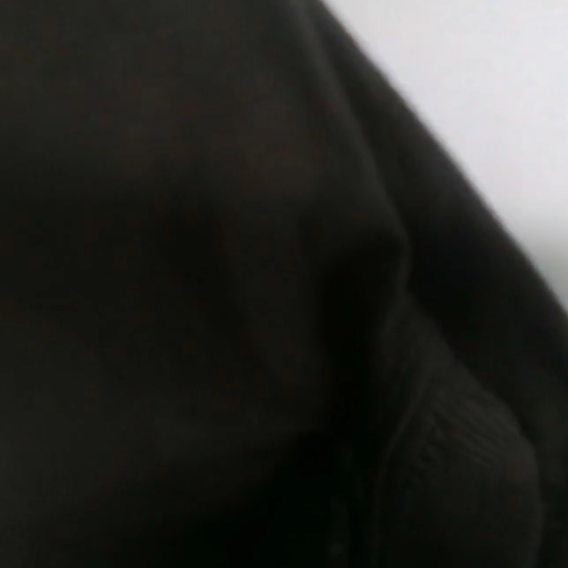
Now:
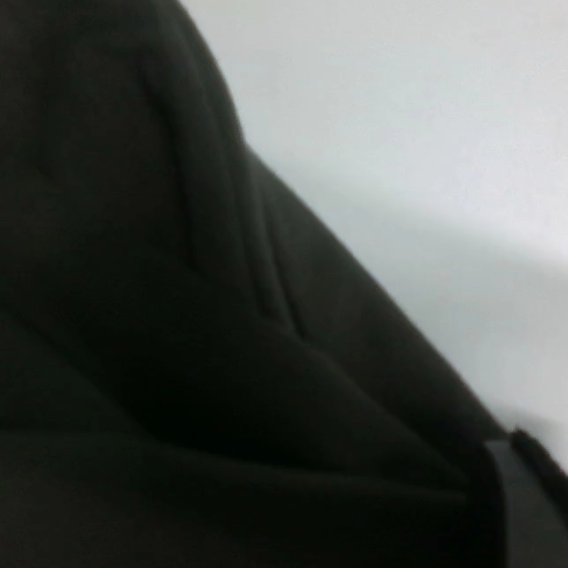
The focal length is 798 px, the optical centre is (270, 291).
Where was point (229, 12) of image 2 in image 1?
out of view
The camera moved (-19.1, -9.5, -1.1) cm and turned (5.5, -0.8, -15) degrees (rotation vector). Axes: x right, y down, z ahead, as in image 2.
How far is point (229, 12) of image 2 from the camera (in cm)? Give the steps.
In image 1: out of view, so can't triangulate
Depth ≈ 12.9 cm
